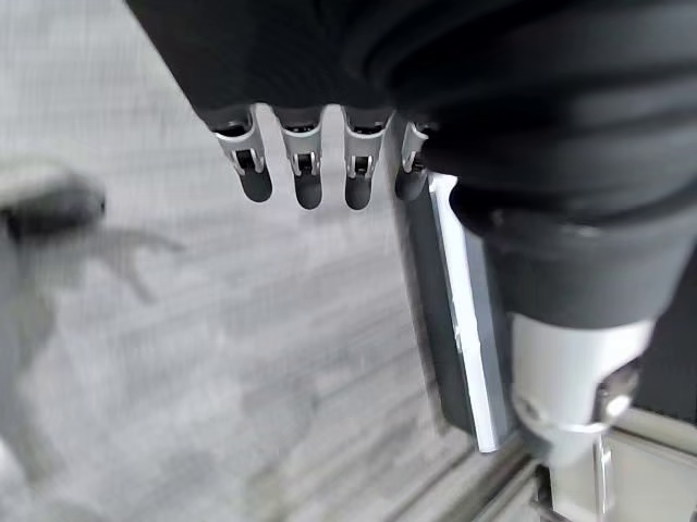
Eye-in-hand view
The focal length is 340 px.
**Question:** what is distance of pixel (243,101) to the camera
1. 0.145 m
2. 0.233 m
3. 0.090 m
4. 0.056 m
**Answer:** 3. 0.090 m

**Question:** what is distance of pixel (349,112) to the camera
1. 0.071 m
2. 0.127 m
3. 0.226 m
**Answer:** 2. 0.127 m

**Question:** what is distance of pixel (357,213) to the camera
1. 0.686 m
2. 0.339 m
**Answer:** 1. 0.686 m

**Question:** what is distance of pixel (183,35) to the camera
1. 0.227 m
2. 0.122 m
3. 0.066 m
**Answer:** 3. 0.066 m

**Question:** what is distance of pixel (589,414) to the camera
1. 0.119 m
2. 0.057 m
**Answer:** 2. 0.057 m

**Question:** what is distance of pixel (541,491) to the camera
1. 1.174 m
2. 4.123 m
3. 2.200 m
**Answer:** 1. 1.174 m

